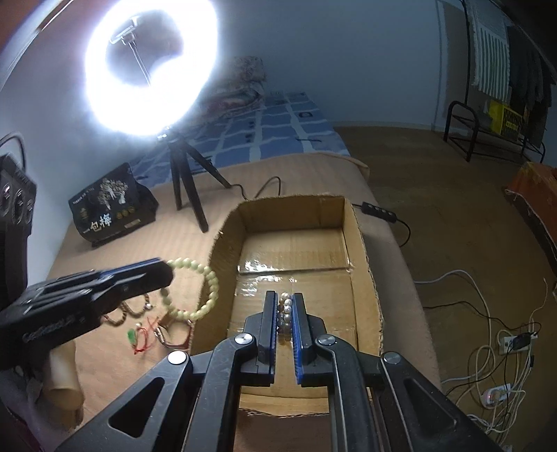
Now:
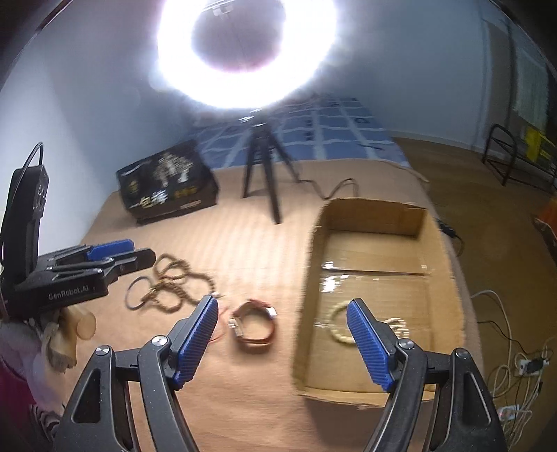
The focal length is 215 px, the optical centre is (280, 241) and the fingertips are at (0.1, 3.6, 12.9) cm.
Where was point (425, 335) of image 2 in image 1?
[350, 335]
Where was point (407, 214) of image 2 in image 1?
[324, 206]
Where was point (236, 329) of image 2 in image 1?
[160, 337]
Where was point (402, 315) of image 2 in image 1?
[323, 315]
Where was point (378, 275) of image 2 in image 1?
[297, 274]
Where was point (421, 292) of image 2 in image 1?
[346, 288]
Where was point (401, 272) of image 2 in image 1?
[322, 268]
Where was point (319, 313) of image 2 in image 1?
[234, 317]
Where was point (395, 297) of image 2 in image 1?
[316, 296]
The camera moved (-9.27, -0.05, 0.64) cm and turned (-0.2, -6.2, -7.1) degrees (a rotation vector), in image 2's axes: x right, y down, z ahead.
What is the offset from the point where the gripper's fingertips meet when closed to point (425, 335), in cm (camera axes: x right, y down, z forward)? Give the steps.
Match in image 1: (350, 335)
Lens distortion: too large to triangulate
Estimated depth ≈ 20.4 cm
Right of the camera ≈ 18.3 cm
Down from the camera ≈ 11.8 cm
From the fingertips = (right, down, depth) - fingertips = (18.3, 11.8, 20.4) - (0.1, 3.6, 12.9) = (18.2, 8.2, 7.5) cm
Is that point where the fingertips would close? no
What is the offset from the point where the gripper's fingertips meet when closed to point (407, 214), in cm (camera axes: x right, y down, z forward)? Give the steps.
Match in image 1: (324, 206)
Lens distortion: too large to triangulate
Estimated depth ≈ 28.6 cm
Right of the camera ≈ 19.5 cm
Down from the camera ≈ -4.1 cm
From the fingertips = (right, down, depth) - fingertips = (19.5, -4.1, 28.6) - (0.1, 3.6, 12.9) = (19.4, -7.7, 15.7) cm
Is that point where the fingertips would close? no
